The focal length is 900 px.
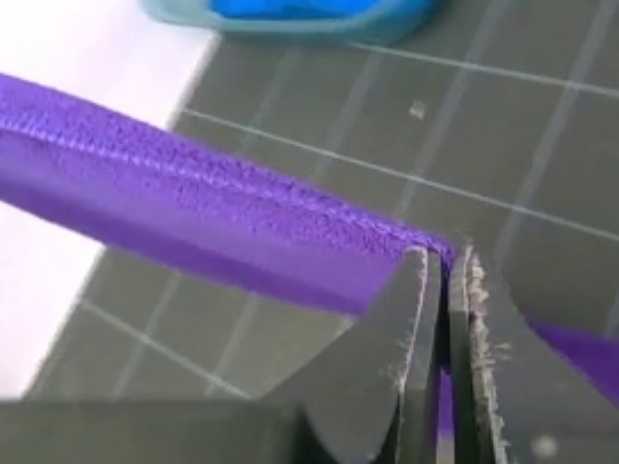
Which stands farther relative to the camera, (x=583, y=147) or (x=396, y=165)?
(x=396, y=165)

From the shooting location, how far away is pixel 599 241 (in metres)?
0.617

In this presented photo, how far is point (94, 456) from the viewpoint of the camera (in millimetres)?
35

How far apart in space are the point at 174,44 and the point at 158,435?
0.990 meters

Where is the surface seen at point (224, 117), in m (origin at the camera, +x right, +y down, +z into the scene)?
(-0.082, -0.115, 0.912)

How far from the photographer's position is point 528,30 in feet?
2.367

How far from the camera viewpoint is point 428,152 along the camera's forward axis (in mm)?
739

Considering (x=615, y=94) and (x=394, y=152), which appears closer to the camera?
(x=615, y=94)

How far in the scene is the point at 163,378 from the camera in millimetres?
831

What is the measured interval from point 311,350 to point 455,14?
12.43 inches

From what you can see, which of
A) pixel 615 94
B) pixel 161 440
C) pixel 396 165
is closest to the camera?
pixel 161 440

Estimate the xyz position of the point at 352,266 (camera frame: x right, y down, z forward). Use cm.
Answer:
(1.0, 0.7, 19.1)

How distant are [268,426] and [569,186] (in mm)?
643

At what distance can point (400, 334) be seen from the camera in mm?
100

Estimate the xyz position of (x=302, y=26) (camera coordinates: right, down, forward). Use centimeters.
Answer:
(-0.5, -18.8, 81.9)

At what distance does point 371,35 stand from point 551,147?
21.7 cm

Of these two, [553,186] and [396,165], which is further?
[396,165]

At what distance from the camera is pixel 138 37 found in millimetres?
975

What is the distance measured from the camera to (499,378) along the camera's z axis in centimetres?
8.6

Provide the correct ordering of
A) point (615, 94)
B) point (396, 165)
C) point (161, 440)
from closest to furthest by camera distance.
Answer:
1. point (161, 440)
2. point (615, 94)
3. point (396, 165)

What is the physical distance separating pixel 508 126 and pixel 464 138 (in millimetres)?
40

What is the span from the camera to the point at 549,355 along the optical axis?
0.093 meters

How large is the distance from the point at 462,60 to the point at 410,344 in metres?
0.687
